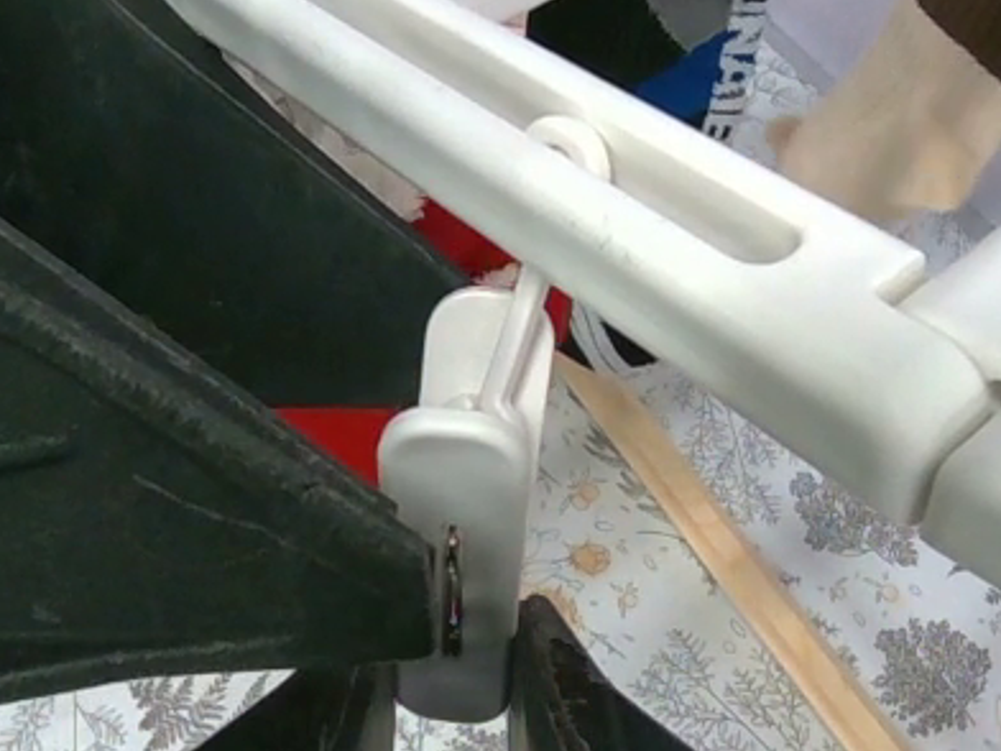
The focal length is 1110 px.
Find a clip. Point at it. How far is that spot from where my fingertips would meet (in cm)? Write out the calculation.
Where the fingertips would meet: pixel (453, 614), depth ≈ 14.9 cm
Clip: pixel (458, 504), depth ≈ 11.1 cm
Ahead = object depth - fingertip depth = 11.1 - 14.9 = -3.8 cm
Right of the fingertips ≈ 0.1 cm
Down from the fingertips ≈ -1.6 cm
Straight-line distance = √(ahead² + right² + down²) = √((-3.8)² + 0.1² + (-1.6)²) = 4.1 cm
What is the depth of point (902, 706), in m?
0.545
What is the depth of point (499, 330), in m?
0.118
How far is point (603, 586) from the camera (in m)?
0.575
